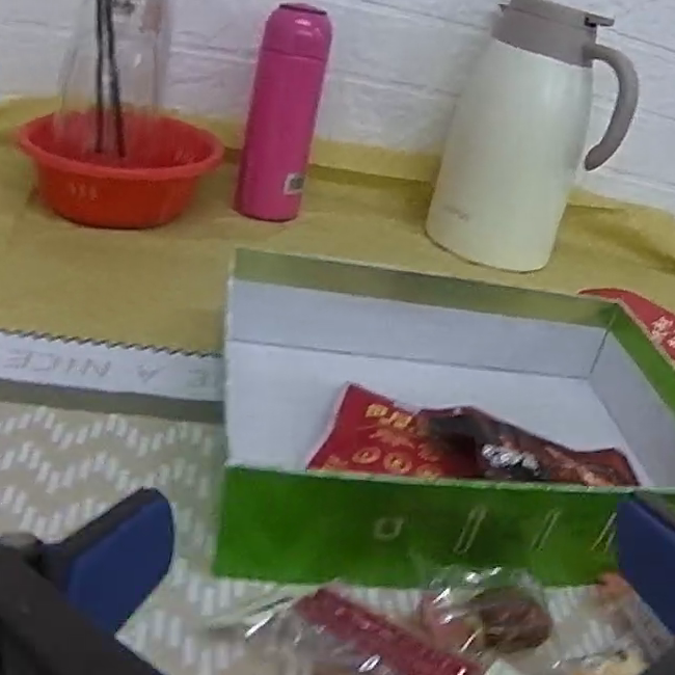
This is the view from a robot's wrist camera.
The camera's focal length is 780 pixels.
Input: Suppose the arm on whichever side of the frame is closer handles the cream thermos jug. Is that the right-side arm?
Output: yes
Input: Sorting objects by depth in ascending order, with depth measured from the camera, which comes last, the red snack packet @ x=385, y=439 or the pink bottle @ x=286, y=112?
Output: the pink bottle
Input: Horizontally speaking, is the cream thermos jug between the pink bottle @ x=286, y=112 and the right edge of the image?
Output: yes
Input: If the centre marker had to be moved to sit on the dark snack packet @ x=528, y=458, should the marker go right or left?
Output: right
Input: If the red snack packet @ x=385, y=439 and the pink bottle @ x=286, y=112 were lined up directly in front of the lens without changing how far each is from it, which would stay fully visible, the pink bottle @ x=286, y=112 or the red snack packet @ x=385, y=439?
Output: the red snack packet
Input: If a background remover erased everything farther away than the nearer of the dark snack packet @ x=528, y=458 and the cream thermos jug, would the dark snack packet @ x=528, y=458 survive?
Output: yes
